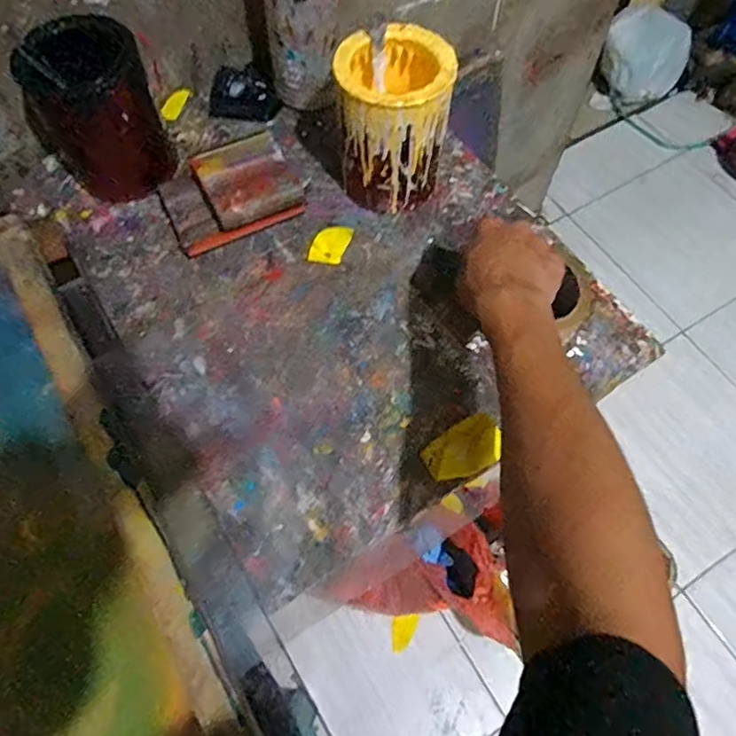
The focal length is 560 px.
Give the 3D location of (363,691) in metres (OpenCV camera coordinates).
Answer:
(-0.008, 0.542, 0.946)

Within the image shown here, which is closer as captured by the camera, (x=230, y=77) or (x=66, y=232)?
(x=66, y=232)

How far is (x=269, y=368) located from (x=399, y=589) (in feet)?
1.358

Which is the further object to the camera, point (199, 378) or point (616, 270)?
point (616, 270)

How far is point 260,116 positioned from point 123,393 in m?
0.369

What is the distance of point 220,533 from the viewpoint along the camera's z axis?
458mm

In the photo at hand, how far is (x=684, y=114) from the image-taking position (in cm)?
147.9

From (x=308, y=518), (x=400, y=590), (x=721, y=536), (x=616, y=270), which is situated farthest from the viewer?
(x=616, y=270)

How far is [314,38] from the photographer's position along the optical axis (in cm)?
58.6

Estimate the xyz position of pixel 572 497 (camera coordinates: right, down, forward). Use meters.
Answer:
(0.105, 0.066, 0.289)

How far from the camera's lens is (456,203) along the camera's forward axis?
608mm

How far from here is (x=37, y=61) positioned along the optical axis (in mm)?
534

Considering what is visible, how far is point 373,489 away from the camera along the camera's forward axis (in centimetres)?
47.6

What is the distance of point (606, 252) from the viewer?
133.1cm

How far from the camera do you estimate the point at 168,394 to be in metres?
0.508

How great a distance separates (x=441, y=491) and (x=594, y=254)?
104.2 centimetres

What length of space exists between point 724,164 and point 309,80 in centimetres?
124.3

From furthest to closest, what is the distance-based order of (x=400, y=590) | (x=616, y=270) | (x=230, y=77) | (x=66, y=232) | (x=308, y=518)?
(x=616, y=270) → (x=400, y=590) → (x=230, y=77) → (x=66, y=232) → (x=308, y=518)

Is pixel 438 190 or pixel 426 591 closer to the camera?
pixel 438 190

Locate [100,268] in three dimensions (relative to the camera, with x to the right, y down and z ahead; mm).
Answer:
(-265, -99, 559)

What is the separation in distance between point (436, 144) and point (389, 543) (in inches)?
20.36

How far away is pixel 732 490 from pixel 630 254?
0.560 metres

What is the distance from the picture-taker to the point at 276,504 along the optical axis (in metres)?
0.470
